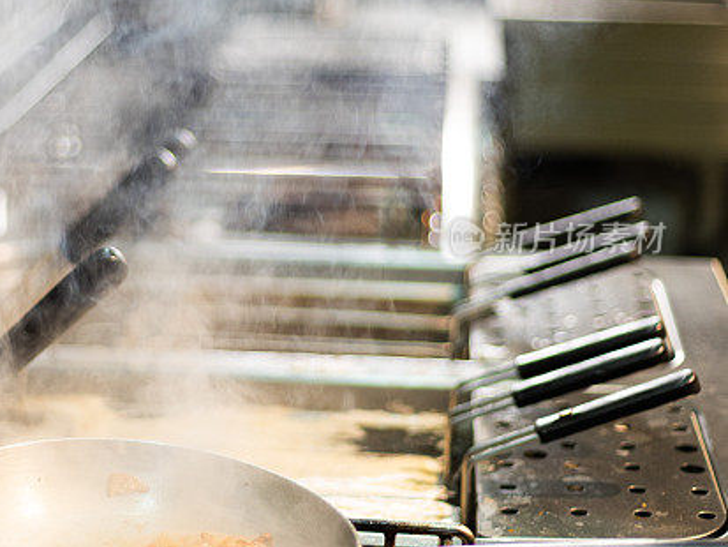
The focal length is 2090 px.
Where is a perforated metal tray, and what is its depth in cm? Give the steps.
Position in the image: (609, 457)
Endpoints: (570, 288), (616, 535)
Size in the image = √((616 - 570)² + (535 - 288)²) = 251 px
Physical size ≈ 20.1 cm
Distance = focal length × physical size / size in the image = 2090 × 20.1 / 251 = 167.4 cm
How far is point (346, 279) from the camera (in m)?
2.23
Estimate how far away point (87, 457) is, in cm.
150.2
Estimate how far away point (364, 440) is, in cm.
193.1
